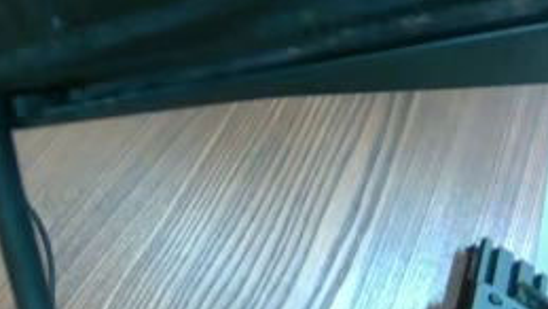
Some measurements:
**Question:** Is pixel (532,26) less than 3 cm away from where the picture was taken? Answer yes or no.
**Answer:** no

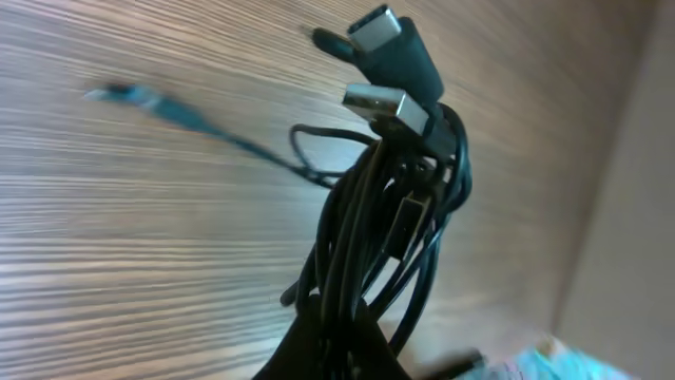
**Question:** Is pixel (102,147) less than 50 cm away from where the picture was taken? Answer yes or no.
**Answer:** yes

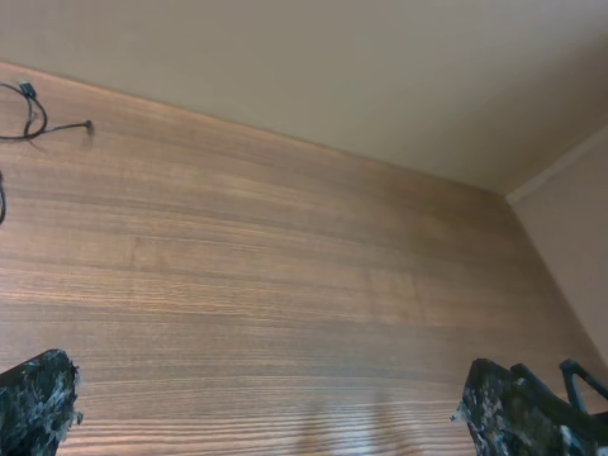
**Question:** Is pixel (60,300) less than 20 cm away from where the picture was taken? Answer yes or no.
**Answer:** no

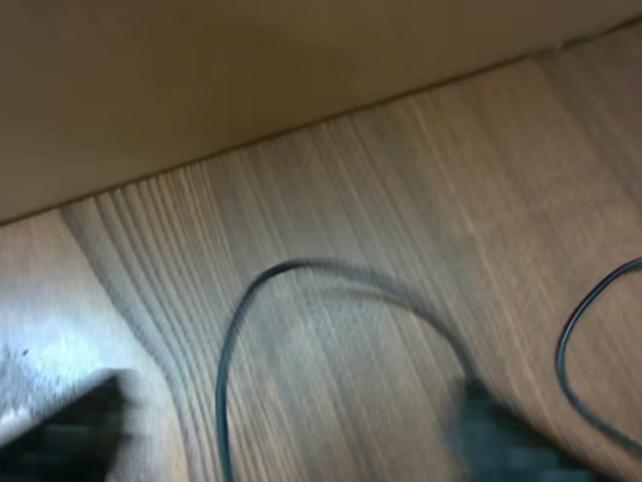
**Question:** Is pixel (233,269) less than 42 cm away from where the picture was taken? Answer yes or no.
**Answer:** yes

